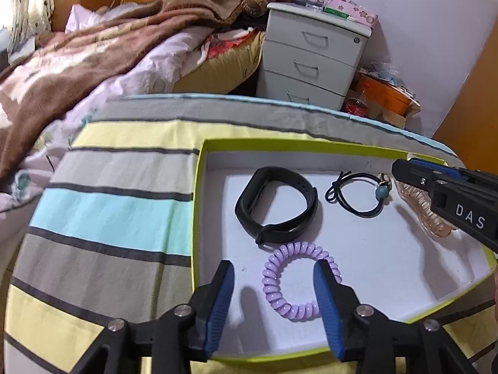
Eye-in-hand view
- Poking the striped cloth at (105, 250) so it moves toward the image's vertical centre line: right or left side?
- left
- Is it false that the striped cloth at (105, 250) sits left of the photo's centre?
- no
